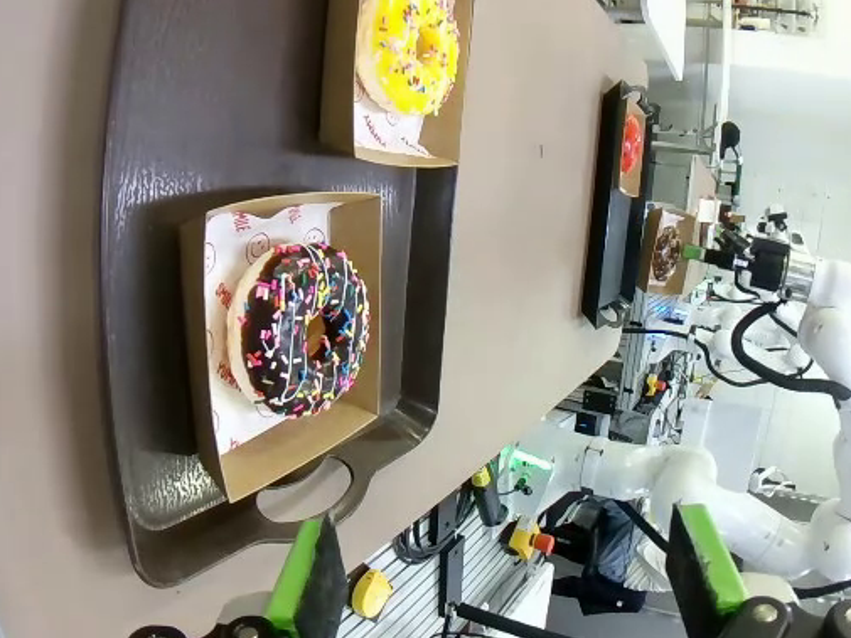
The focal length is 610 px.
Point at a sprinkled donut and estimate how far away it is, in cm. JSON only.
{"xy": [292, 369], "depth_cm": 29.2}
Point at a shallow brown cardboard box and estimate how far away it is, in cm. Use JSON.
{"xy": [255, 463], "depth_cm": 31.0}
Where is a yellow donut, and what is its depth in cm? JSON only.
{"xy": [408, 37], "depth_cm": 33.4}
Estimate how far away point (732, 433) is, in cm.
267.2
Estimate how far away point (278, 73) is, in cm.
29.7
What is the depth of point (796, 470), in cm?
415.0
